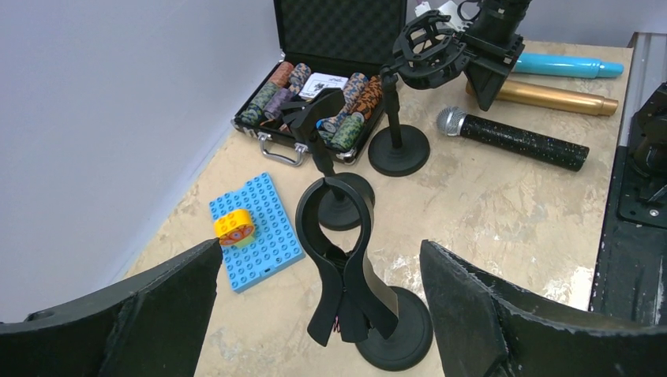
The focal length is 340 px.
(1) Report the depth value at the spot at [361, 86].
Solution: 0.673 m
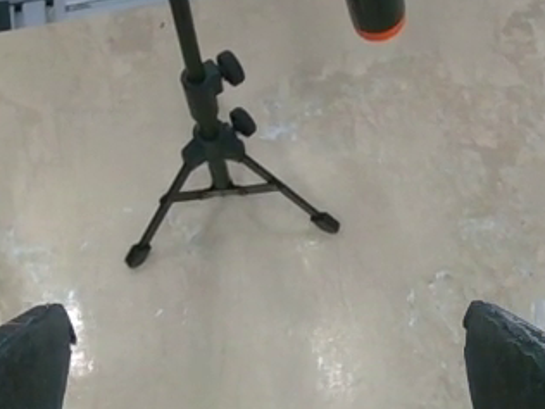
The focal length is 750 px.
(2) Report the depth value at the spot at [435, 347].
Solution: 0.534 m
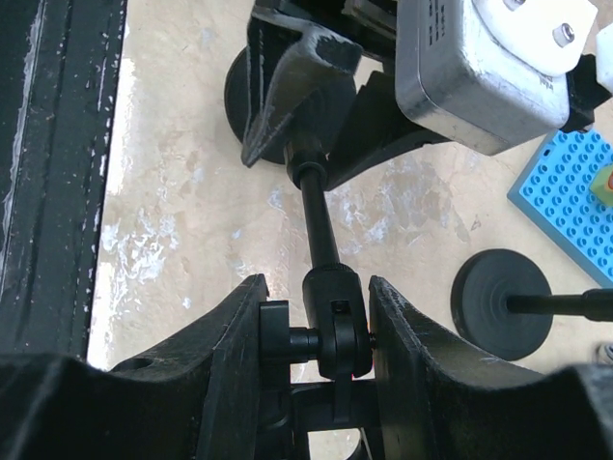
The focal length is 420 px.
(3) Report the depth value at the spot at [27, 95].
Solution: 0.342 m
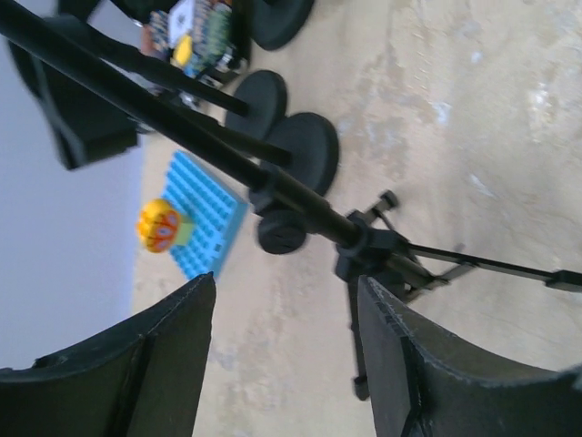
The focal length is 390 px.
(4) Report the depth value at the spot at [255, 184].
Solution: 0.160 m
